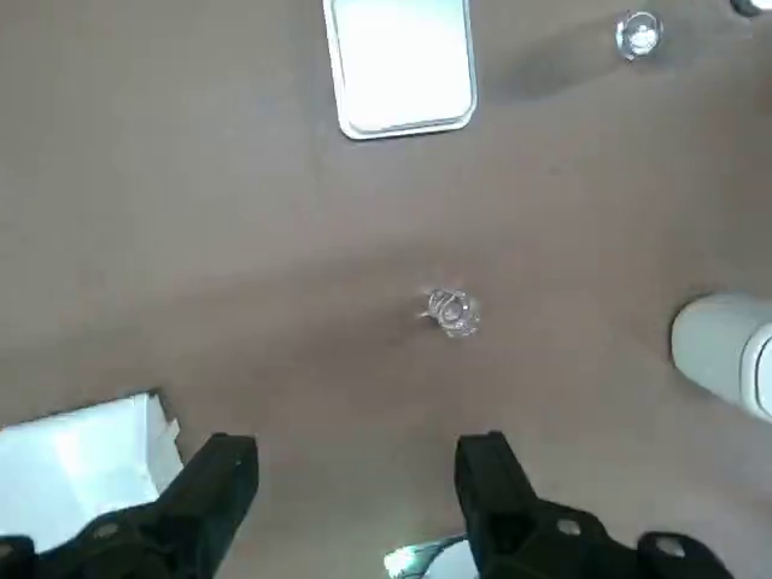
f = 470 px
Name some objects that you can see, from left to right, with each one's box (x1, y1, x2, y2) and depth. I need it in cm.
white rectangular tray: [323, 0, 478, 140], 48.6 cm
clear glass stopper: [423, 288, 480, 338], 58.9 cm
round white object: [672, 294, 772, 421], 57.0 cm

